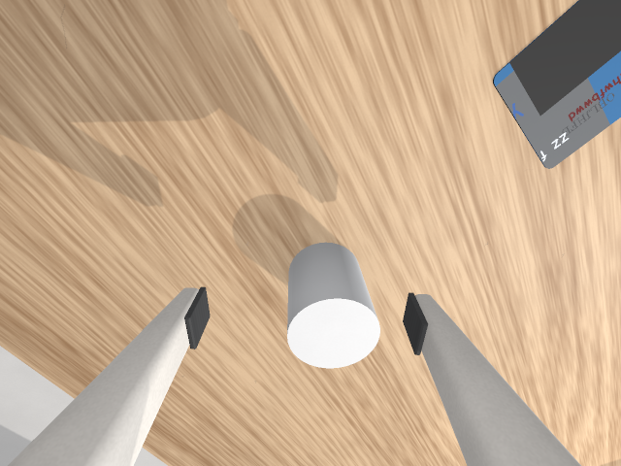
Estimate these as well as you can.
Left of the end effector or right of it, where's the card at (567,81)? right
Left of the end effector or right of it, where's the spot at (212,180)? left
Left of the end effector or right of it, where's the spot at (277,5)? left
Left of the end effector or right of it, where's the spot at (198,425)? left
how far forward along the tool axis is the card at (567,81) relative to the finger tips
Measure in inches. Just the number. 2.1
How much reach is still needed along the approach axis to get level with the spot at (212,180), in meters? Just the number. 0.045
